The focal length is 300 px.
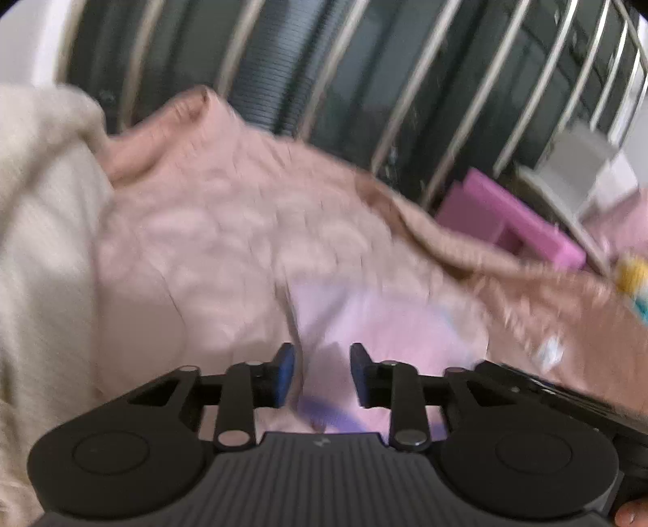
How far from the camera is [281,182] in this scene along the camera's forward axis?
1.304ft

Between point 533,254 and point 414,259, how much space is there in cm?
20.4

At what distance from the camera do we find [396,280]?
310 mm

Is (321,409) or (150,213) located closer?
(321,409)

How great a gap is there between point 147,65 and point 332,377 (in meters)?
0.450

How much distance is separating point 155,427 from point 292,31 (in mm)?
472

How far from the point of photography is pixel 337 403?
0.476 ft

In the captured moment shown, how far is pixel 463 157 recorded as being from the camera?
1.682 feet

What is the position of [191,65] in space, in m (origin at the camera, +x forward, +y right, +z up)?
(0.321, -0.186, 0.297)

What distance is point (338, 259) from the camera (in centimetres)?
30.0

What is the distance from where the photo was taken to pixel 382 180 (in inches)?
21.91

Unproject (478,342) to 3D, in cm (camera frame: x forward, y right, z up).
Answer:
(27.4, 15.7, -6.8)

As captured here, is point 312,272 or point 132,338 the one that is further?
point 312,272

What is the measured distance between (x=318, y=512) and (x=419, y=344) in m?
0.172

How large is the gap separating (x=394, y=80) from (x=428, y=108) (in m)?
0.126

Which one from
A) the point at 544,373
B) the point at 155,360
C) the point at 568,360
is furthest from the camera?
the point at 568,360

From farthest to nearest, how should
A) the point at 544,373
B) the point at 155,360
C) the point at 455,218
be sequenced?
the point at 455,218 → the point at 544,373 → the point at 155,360

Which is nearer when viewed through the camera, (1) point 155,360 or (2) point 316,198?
(1) point 155,360

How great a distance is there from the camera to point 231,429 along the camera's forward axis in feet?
0.202

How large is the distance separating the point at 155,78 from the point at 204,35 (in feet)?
0.304

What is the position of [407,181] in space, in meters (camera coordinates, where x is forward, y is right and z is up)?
(0.566, 0.166, 0.186)

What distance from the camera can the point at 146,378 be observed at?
13.3cm

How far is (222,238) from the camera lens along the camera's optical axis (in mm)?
259
